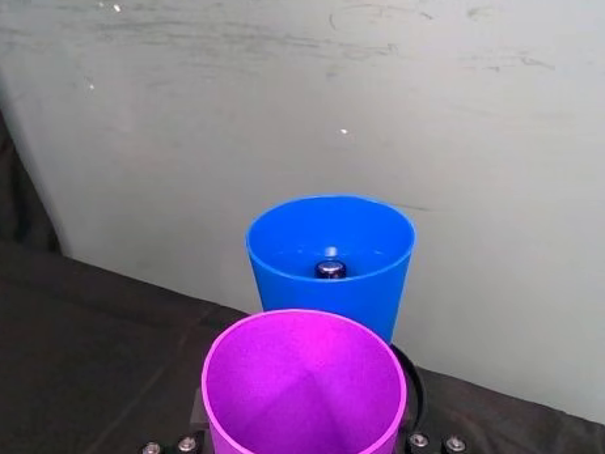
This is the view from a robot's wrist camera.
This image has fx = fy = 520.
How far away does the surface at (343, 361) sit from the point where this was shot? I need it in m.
0.149

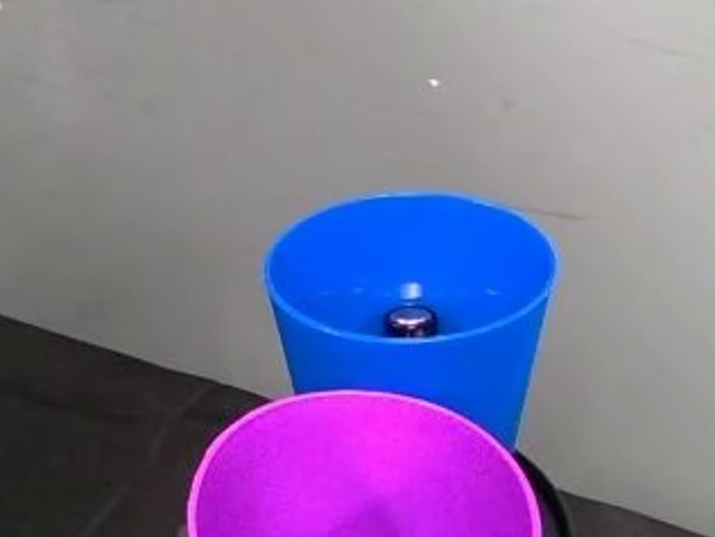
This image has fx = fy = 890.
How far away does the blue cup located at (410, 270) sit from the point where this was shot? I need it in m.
0.227

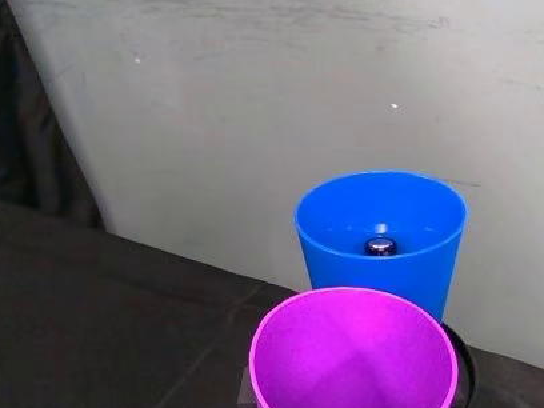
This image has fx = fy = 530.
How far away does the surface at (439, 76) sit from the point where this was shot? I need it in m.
0.570

